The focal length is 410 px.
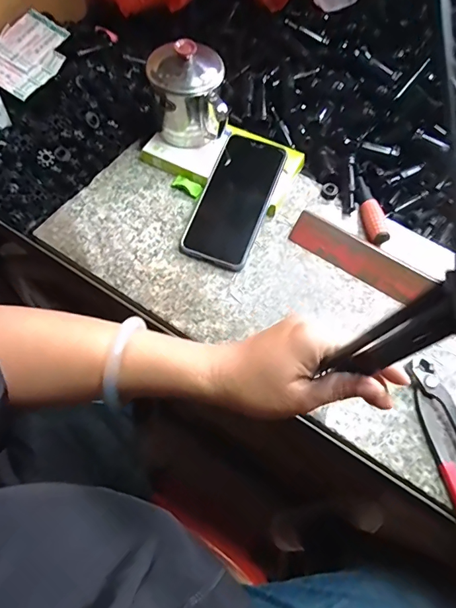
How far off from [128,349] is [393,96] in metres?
0.465

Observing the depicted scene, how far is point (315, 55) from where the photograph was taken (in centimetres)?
55.2

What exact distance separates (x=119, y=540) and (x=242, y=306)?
0.770ft

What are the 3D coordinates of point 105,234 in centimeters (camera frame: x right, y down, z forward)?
(-13.8, -7.8, 46.0)

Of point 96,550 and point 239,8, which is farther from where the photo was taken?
point 239,8

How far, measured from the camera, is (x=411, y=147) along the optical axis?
501 millimetres

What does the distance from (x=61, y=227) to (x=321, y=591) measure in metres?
0.509

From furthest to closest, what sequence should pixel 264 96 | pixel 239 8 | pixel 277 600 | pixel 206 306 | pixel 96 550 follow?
pixel 239 8, pixel 264 96, pixel 277 600, pixel 206 306, pixel 96 550

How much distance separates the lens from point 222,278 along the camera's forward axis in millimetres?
442

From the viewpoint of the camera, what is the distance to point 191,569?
0.370 meters

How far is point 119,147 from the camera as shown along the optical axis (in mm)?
525

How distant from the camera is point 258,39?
0.616m

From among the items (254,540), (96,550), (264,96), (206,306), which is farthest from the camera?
(254,540)

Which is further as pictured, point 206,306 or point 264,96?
point 264,96

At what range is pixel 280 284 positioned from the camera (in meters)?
0.445

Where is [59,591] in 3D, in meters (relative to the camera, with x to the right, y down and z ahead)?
(-0.091, 0.156, 0.222)

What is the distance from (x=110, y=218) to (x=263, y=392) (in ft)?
0.997

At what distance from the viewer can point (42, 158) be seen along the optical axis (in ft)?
1.631

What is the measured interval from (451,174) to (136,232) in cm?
38.2

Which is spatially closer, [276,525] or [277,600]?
[277,600]

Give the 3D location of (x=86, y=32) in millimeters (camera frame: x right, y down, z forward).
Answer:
(-203, -390, 588)

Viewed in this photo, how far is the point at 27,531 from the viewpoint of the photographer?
236 millimetres

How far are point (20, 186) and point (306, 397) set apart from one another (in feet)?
1.394
